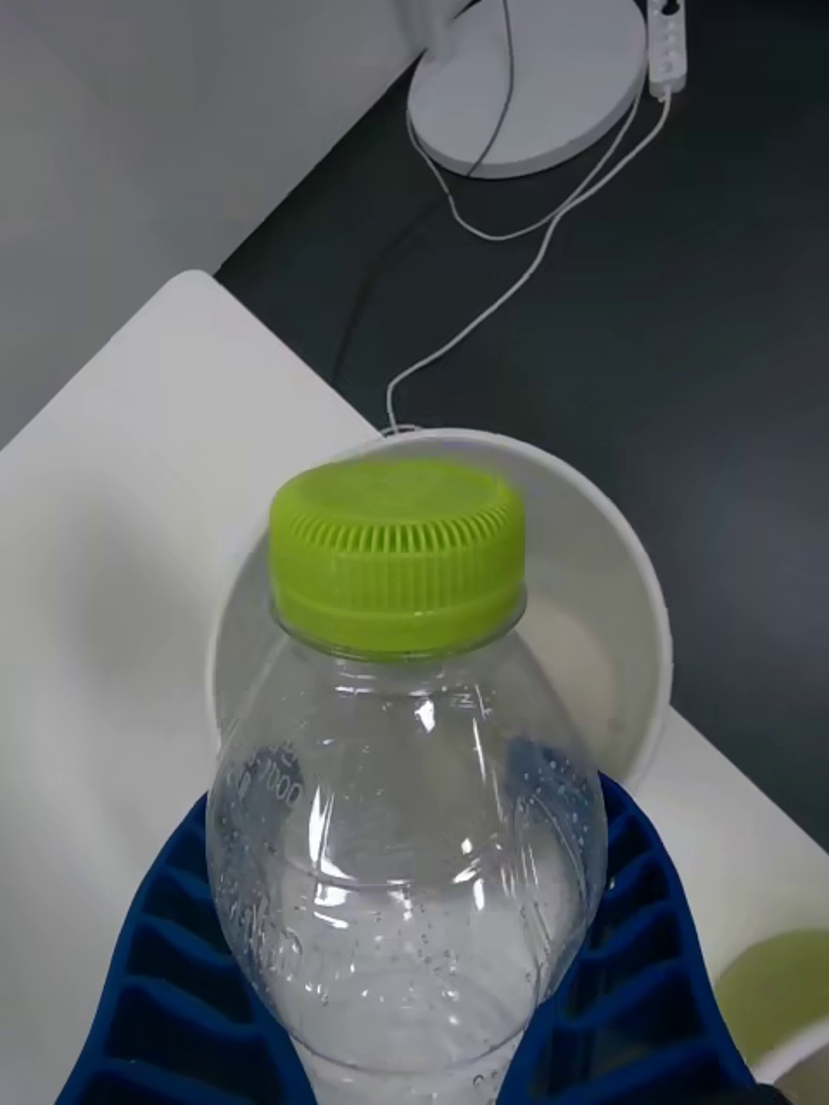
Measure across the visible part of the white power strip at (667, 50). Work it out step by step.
Actual span ≈ 8.1 cm
Edge pixels: (649, 51), (687, 49)
Span in the image = √((687 - 649)² + (51 - 49)²) = 38 px
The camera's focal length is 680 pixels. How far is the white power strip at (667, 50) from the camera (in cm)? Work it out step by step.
Depth = focal length × actual span / span in the image = 680 × 8.1 / 38 = 144.9 cm
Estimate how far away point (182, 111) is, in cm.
146.4
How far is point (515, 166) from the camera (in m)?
1.561
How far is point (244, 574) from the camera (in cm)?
33.4
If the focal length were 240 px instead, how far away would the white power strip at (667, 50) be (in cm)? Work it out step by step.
Depth = focal length × actual span / span in the image = 240 × 8.1 / 38 = 51.2 cm
